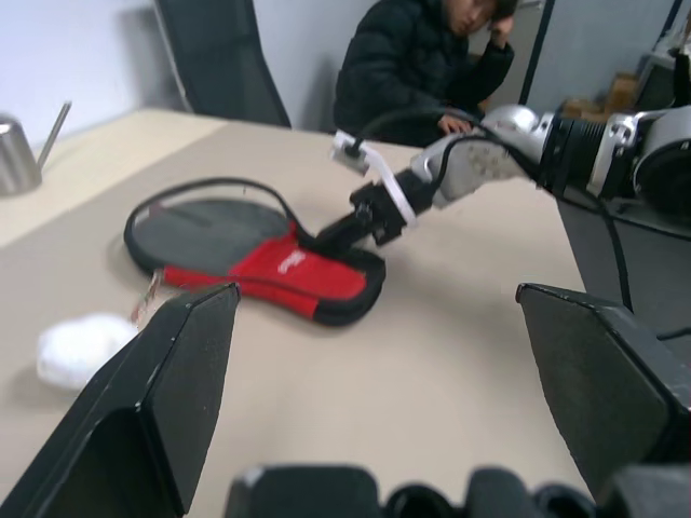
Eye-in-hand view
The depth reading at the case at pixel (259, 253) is 41.6 cm.
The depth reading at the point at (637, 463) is 6.3 cm.
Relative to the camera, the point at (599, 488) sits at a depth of 7.1 cm.
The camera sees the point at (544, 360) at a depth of 9.3 cm.
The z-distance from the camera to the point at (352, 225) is 41.2 cm.
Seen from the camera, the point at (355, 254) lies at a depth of 42.4 cm.
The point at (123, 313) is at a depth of 36.7 cm.
